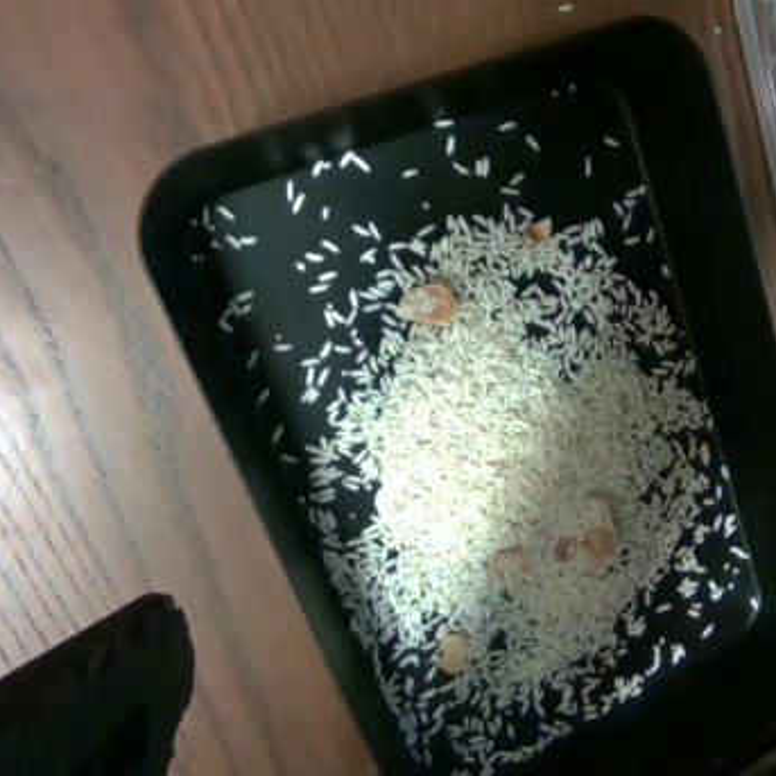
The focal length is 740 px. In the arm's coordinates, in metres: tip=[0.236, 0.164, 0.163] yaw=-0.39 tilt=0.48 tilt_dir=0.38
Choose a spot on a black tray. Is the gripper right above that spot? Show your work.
Black tray: pixel (716, 711)
Spot straight below the gripper: (317, 404)
Gap right in the image ≈ 0.167 m
Gap up in the image ≈ -0.144 m
Image right, in the arm's axes = (cos(yaw), sin(yaw)) = (cos(-0.39), sin(-0.39)) = (0.925, -0.380)
Image up, in the arm's axes = (-sin(yaw), cos(yaw)) = (0.380, 0.925)
Move = gap right × image right + gap up × image up = 0.167 × (0.925, -0.380) + (-0.144) × (0.380, 0.925) = (0.100, -0.197) m
New position = tip + move = (0.236, 0.164) + (0.100, -0.197) = (0.336, -0.033) m
Length of the move = √(0.100² + (-0.197)²) = 0.221 m
Lined up (within 0.02 m)? 0.221 ≥ 0.02, so no
